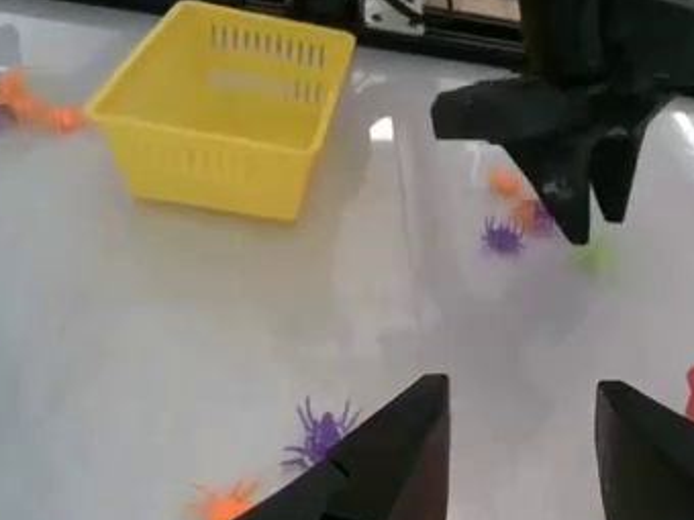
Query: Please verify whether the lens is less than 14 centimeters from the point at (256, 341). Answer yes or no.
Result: no
